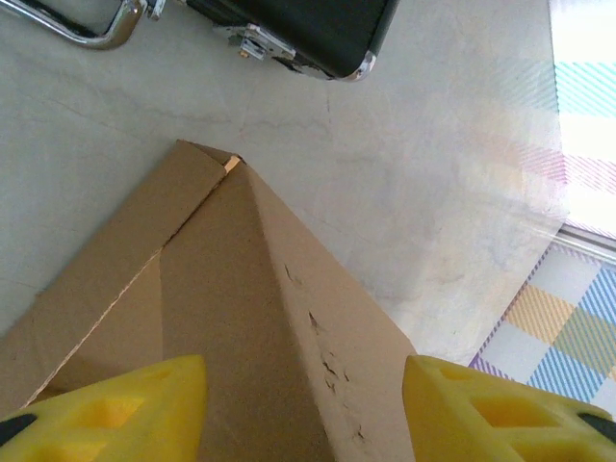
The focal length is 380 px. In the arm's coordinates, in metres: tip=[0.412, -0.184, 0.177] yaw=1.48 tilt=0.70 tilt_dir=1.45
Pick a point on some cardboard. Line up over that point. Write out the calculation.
Cardboard: pixel (204, 267)
Spot straight below the gripper: (114, 198)
Error right in the picture ~ 0.011 m
Error up in the picture ~ -0.008 m
Picture right, in the arm's axes = (cos(yaw), sin(yaw)) = (cos(1.48), sin(1.48)) = (0.091, 0.996)
Picture up, in the arm's axes = (-sin(yaw), cos(yaw)) = (-0.996, 0.091)
Move = error right * picture right + error up * picture up = 0.011 * (0.091, 0.996) + (-0.008) * (-0.996, 0.091) = (0.009, 0.010) m
Target = tip + move = (0.412, -0.184) + (0.009, 0.010) = (0.421, -0.174) m
Distance to move = sqrt(0.009**2 + 0.010**2) = 0.013 m
Lined up already (within 0.02 m)? 0.013 < 0.02, so yes
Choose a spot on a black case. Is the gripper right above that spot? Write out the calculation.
Black case: pixel (334, 36)
Spot straight below the gripper: (114, 198)
Error right in the picture ~ 0.088 m
Error up in the picture ~ 0.075 m
Picture right, in the arm's axes = (cos(yaw), sin(yaw)) = (cos(1.48), sin(1.48)) = (0.091, 0.996)
Picture up, in the arm's axes = (-sin(yaw), cos(yaw)) = (-0.996, 0.091)
Move = error right * picture right + error up * picture up = 0.088 * (0.091, 0.996) + 0.075 * (-0.996, 0.091) = (-0.067, 0.094) m
Target = tip + move = (0.412, -0.184) + (-0.067, 0.094) = (0.345, -0.090) m
Distance to move = sqrt((-0.067)**2 + 0.094**2) = 0.115 m
Lined up (within 0.02 m)? 0.115 >= 0.02, so no
